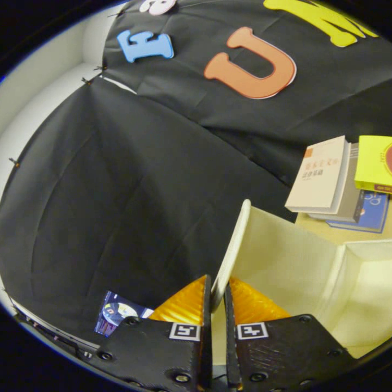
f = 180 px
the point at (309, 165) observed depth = 467 millimeters
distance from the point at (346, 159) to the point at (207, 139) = 621 millimeters
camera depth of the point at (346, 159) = 338 millimeters
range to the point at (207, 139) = 810 millimeters
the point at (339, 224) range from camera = 342 millimeters
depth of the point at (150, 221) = 769 millimeters
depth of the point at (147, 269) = 746 millimeters
